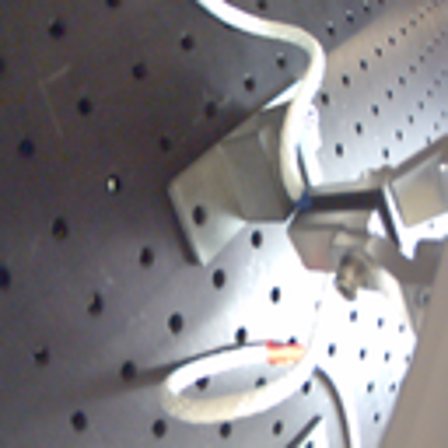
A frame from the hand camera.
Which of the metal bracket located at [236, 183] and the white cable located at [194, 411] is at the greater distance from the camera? Seen from the camera, of the metal bracket located at [236, 183] and the white cable located at [194, 411] the further one is the metal bracket.
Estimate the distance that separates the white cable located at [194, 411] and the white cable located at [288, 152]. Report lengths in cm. Straight-line distance, the white cable located at [194, 411] to the white cable located at [288, 152]: 7.9cm.
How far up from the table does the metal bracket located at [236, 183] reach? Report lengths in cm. The metal bracket located at [236, 183] stands 3.0cm high.
